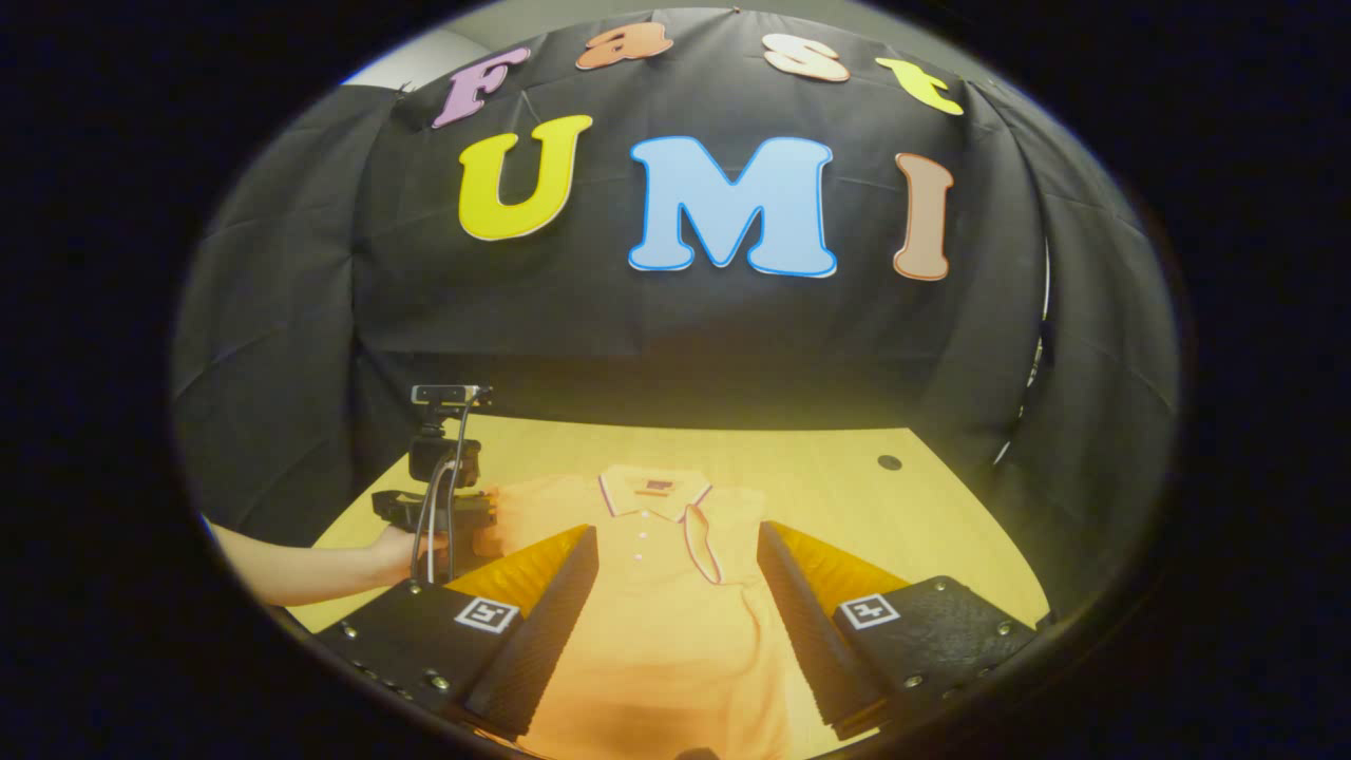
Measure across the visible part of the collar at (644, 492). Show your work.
Physical size ≈ 15.2 cm
Edges: (602, 489), (703, 498)
Apparent size = √((703 - 602)² + (498 - 489)²) = 101 px
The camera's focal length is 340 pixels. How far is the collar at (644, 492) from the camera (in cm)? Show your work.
Distance = focal length × physical size / apparent size = 340 × 15.2 / 101 = 51.2 cm
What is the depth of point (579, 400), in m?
0.658
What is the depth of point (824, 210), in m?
0.456
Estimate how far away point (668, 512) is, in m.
0.446
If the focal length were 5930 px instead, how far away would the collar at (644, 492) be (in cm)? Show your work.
Distance = focal length × physical size / apparent size = 5930 × 15.2 / 101 = 892.4 cm
